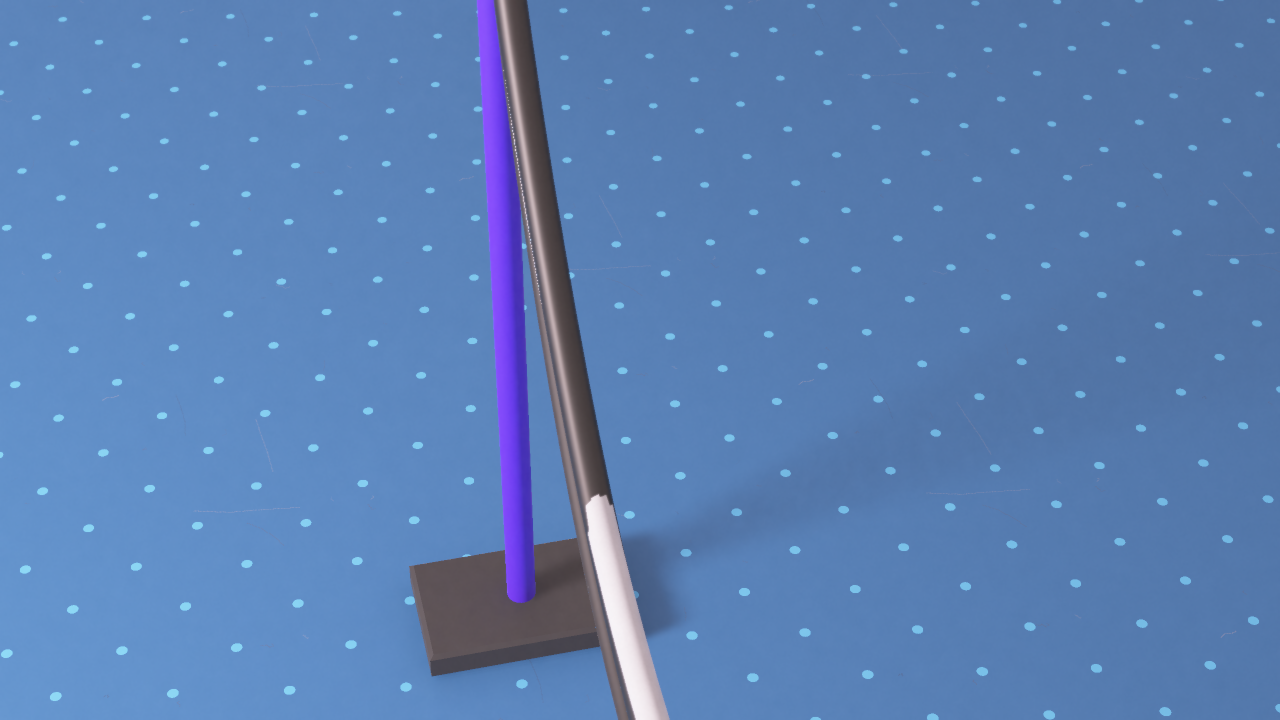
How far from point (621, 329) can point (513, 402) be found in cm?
26.4

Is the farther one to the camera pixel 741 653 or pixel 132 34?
pixel 132 34

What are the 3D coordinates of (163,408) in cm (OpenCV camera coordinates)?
(-25.3, 2.6, 121.0)

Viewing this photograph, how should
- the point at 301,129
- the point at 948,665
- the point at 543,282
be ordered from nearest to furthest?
1. the point at 543,282
2. the point at 948,665
3. the point at 301,129

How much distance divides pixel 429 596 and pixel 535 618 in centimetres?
5.3

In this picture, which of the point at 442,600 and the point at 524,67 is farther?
the point at 442,600

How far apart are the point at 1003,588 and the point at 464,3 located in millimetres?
595

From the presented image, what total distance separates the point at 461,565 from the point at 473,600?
24mm

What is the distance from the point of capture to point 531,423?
1.20 metres

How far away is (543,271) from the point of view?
825 mm

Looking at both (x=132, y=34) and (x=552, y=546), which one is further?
(x=132, y=34)

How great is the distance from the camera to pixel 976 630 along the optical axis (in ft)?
3.60

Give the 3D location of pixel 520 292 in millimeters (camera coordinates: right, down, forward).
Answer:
(-50, -28, 963)

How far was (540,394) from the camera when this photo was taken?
1.22 m

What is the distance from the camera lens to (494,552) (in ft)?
3.65

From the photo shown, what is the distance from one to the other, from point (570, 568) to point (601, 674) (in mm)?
58

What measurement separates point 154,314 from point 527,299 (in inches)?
8.15

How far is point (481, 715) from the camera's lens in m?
1.06

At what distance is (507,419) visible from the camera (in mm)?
1008

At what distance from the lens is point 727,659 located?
1.08 metres

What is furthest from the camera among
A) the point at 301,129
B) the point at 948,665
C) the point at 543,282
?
the point at 301,129

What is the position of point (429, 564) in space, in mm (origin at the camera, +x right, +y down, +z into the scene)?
(-102, 99, 1106)

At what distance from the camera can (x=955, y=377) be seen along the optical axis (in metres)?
1.23
